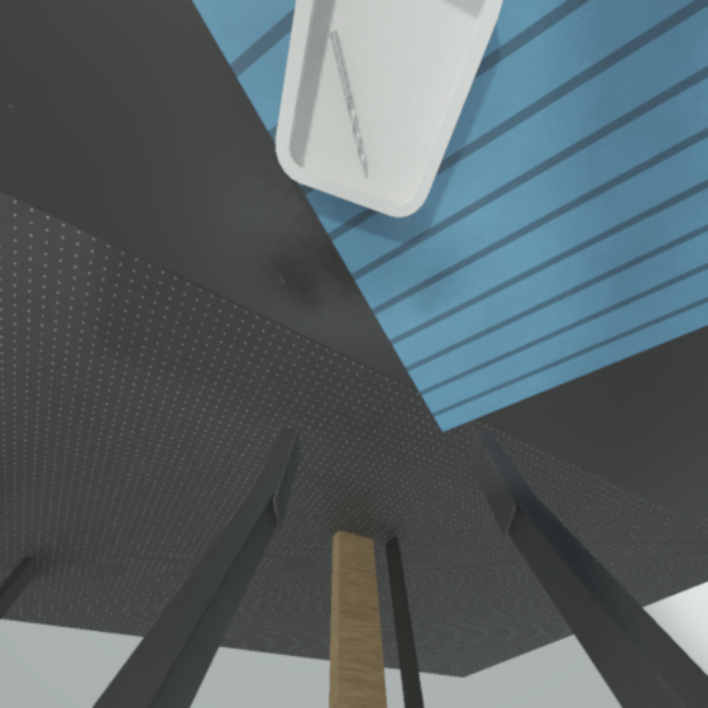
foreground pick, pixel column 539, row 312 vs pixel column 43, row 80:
pixel column 43, row 80
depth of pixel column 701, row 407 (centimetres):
29.2
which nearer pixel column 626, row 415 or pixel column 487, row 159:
pixel column 487, row 159
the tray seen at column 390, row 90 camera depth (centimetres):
15.5
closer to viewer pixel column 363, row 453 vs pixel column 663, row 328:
pixel column 663, row 328
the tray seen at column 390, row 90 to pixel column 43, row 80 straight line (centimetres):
18.3
